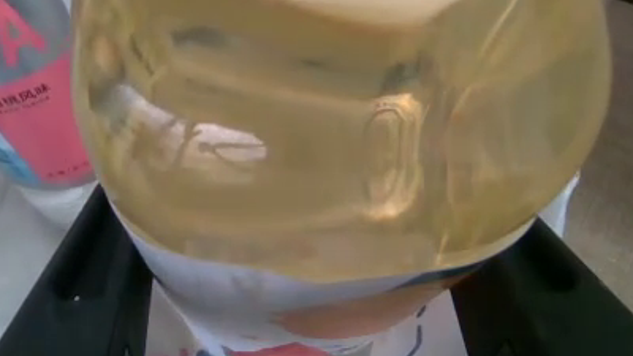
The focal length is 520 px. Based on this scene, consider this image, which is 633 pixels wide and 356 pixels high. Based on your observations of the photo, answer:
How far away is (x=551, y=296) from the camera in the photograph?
0.083 m

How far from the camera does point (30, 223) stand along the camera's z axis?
0.644 ft

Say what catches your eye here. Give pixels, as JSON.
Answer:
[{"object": "yellow bottle", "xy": [342, 89]}]

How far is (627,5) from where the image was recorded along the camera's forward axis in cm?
26.3

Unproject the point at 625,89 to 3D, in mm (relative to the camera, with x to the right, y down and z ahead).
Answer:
(134, -39, 244)

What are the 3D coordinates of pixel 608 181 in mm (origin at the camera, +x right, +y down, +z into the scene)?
(116, 1, 225)

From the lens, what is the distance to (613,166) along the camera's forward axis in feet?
0.748

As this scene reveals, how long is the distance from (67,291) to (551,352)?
0.071 meters

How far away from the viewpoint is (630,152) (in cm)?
23.1

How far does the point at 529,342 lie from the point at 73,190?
0.141 meters

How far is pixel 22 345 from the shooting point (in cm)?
6.7

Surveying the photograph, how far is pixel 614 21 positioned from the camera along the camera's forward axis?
0.260 meters

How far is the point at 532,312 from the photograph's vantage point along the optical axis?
8.0cm
